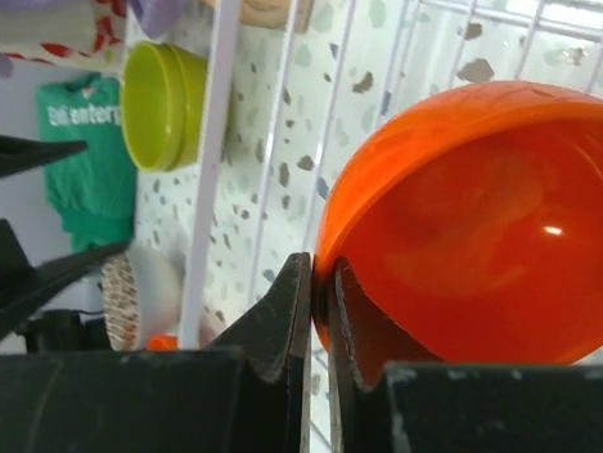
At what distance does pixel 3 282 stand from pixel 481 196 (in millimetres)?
305

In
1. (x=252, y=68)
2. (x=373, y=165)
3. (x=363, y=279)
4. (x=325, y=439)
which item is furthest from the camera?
(x=252, y=68)

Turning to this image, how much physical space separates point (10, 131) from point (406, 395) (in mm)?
913

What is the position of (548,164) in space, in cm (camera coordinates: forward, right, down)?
(16.1, 8.1, -2.0)

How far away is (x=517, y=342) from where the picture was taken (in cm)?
17.4

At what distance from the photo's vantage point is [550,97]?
4.40 inches

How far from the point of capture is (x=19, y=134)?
31.97 inches

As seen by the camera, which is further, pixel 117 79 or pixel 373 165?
pixel 117 79

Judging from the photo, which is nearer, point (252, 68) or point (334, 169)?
point (334, 169)

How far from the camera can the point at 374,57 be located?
298mm

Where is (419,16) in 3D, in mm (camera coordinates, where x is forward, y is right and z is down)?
(266, 64, -114)

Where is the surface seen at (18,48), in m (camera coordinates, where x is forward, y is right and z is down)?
(0.461, -0.257, -0.162)

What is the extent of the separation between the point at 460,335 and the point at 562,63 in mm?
123

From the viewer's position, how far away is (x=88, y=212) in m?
0.740

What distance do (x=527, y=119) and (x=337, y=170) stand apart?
233 mm

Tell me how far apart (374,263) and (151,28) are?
28.5cm

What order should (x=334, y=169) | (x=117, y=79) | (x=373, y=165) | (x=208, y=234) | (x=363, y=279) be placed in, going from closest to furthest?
(x=373, y=165) → (x=363, y=279) → (x=208, y=234) → (x=334, y=169) → (x=117, y=79)

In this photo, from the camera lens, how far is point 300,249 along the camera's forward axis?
386 millimetres

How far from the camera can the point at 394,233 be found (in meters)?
0.179

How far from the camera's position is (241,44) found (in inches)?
16.84

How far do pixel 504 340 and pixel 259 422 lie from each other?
0.495ft

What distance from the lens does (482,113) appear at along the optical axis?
0.362 ft

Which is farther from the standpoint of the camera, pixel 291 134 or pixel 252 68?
pixel 252 68
